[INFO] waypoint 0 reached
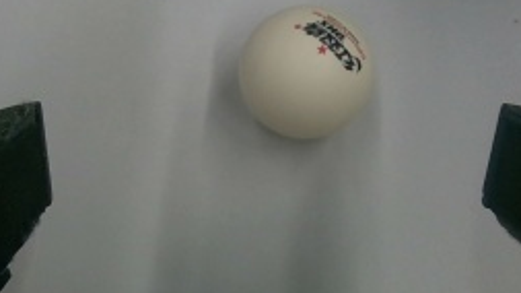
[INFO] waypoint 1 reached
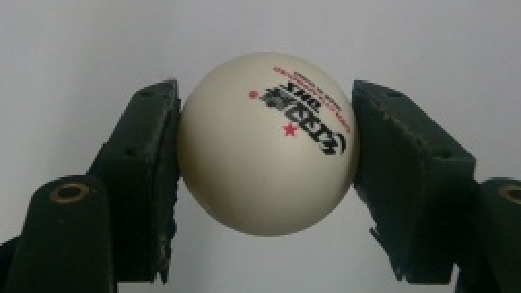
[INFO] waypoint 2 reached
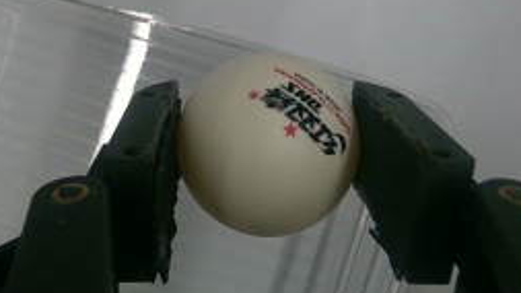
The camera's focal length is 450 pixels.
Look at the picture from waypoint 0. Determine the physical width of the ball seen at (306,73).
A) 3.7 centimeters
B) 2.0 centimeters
A)
